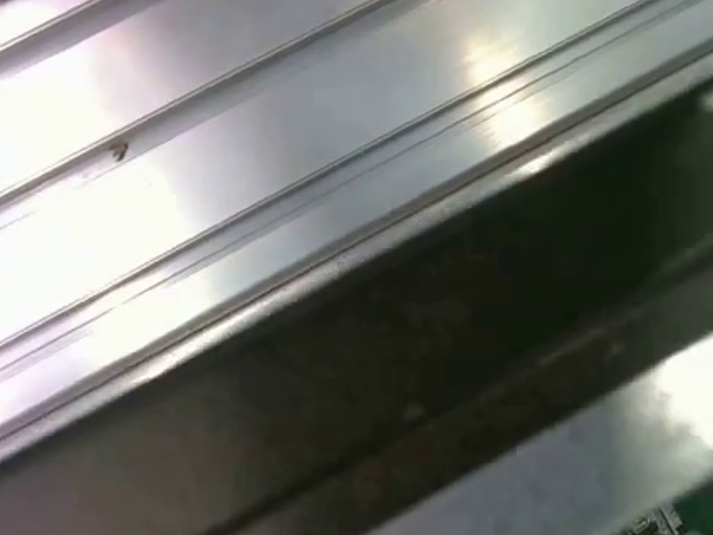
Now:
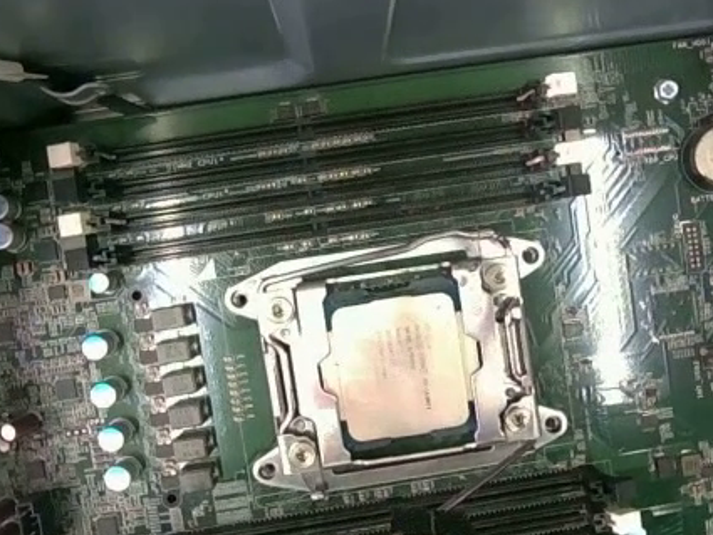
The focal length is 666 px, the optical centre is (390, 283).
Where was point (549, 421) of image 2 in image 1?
out of view
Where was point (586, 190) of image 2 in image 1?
hidden
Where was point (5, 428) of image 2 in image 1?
out of view
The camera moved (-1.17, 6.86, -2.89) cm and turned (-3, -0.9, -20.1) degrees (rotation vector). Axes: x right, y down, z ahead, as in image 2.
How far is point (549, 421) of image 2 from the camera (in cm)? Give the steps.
Match in image 1: out of view, so can't triangulate
Depth ≈ 22.2 cm
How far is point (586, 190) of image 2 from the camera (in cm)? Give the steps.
Match in image 1: hidden, so can't triangulate
Depth ≈ 21.4 cm
